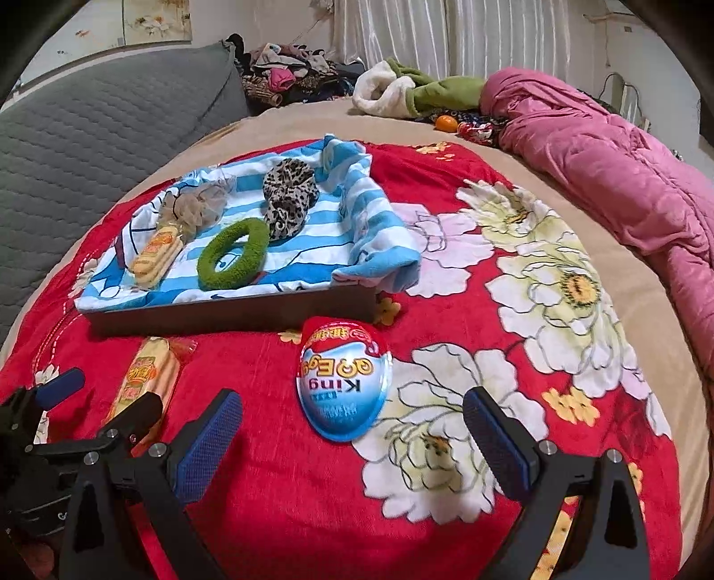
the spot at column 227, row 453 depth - 5.1 inches
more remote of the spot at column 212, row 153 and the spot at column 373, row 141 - The spot at column 212, row 153
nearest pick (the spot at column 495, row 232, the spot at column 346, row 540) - The spot at column 346, row 540
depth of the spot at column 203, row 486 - 2.7 inches
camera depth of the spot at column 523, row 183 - 14.7 inches
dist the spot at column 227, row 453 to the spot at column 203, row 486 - 2.7 inches
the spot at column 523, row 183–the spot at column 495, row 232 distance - 9.1 inches
